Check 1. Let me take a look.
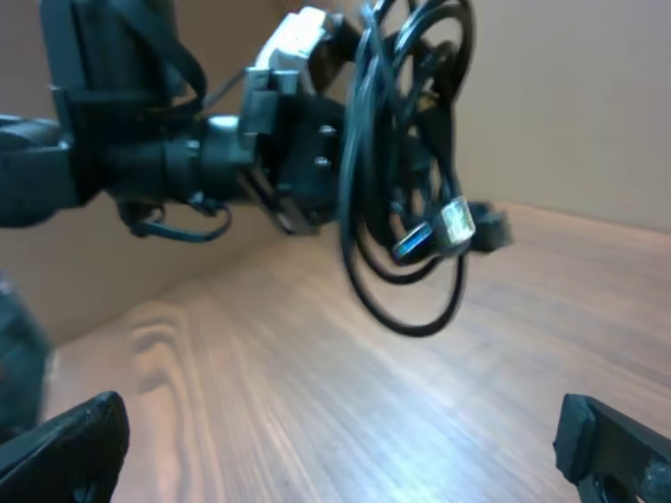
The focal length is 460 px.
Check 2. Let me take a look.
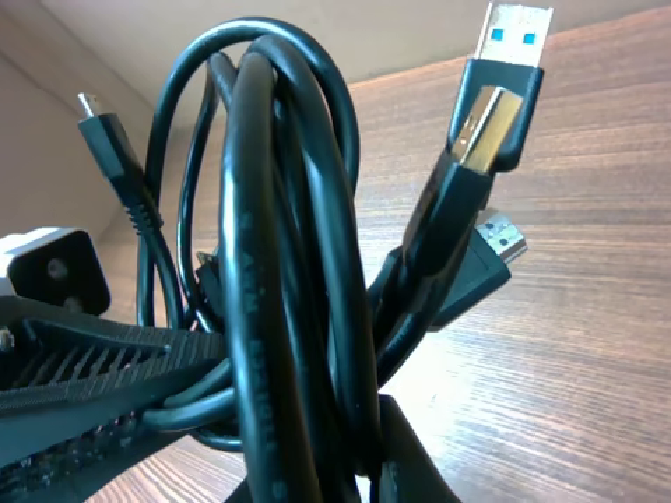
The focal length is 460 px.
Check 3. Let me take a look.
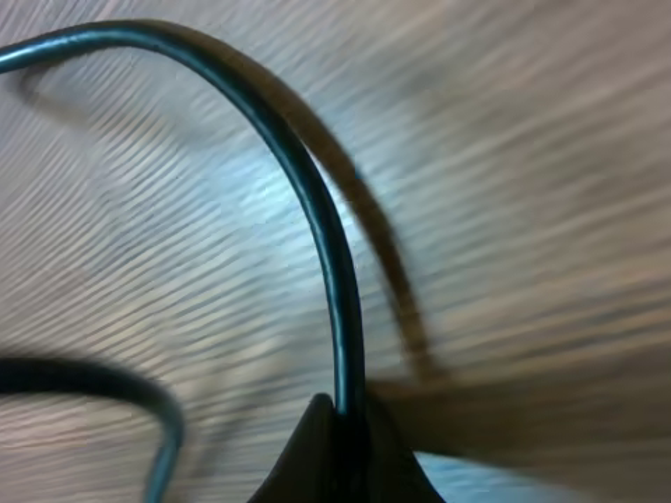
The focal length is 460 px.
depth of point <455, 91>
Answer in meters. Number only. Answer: 0.073
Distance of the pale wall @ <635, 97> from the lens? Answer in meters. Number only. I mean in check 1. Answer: 0.512
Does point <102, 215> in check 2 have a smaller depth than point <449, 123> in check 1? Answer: nope
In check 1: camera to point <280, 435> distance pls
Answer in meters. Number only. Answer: 0.481
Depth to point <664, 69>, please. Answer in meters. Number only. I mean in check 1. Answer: 0.472
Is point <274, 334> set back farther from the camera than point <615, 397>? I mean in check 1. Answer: yep
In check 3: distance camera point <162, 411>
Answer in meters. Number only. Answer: 0.138
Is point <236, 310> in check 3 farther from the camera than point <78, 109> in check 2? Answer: nope
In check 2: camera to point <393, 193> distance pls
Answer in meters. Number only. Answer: 0.443
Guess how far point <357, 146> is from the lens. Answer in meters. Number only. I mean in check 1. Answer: 0.179
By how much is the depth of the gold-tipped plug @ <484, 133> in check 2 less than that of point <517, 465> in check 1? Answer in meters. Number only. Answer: 0.284
